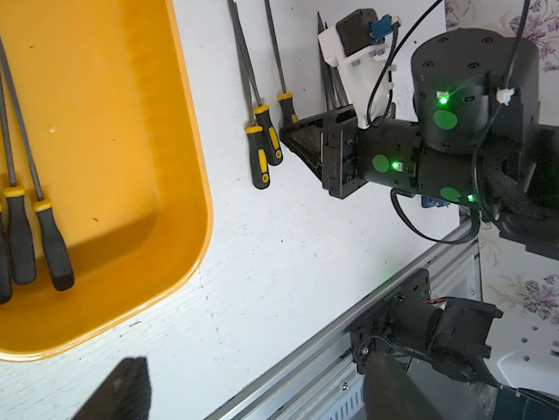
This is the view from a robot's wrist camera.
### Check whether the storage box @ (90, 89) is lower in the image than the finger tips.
no

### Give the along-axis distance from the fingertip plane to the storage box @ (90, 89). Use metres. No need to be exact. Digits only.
0.22

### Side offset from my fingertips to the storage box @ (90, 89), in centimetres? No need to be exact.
13 to the left

